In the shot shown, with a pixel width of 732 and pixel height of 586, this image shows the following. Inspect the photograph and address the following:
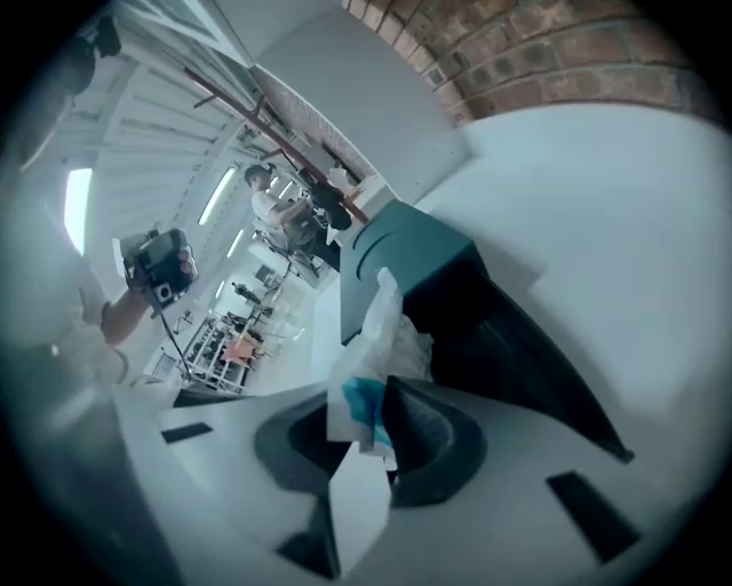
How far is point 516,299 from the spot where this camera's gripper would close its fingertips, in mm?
153

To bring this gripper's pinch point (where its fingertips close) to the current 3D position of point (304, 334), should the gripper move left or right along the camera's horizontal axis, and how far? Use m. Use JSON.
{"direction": "left", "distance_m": 1.023}

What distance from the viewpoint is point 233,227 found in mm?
2988

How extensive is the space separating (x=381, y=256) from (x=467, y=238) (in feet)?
0.34

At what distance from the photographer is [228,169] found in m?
2.37

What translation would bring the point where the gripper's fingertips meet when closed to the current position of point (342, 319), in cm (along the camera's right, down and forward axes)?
(-2.6, -2.2, 8.0)

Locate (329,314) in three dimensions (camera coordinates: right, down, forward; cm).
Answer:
(-9.7, 5.1, 38.5)

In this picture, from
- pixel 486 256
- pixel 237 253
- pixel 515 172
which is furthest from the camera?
pixel 237 253

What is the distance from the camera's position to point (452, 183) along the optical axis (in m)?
0.33

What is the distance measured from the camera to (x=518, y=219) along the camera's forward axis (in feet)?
0.57

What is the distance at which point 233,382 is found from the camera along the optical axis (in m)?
2.77

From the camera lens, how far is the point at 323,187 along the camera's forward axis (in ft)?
1.82

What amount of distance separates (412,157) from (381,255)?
30.0cm

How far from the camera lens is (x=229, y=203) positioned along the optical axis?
2716mm

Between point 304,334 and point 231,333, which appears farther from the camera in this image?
point 231,333

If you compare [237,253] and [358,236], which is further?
[237,253]

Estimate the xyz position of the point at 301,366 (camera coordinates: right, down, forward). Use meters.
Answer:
(-0.927, 0.981, 2.060)

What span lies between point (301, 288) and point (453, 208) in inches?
150.88

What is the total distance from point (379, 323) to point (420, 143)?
42.6cm

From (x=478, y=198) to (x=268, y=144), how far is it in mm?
3844

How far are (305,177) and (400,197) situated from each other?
382 millimetres

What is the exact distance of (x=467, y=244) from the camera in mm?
124

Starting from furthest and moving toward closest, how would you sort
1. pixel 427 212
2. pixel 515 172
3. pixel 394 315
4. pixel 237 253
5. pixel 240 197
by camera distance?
1. pixel 237 253
2. pixel 240 197
3. pixel 427 212
4. pixel 515 172
5. pixel 394 315

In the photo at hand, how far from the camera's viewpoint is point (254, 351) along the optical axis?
299.0cm

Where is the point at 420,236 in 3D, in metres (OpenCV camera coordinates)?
(0.051, -0.059, 0.176)

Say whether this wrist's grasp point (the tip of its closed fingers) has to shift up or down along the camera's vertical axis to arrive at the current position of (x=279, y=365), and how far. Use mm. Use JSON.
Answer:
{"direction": "down", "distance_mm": 1148}

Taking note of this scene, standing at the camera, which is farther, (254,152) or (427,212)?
(254,152)
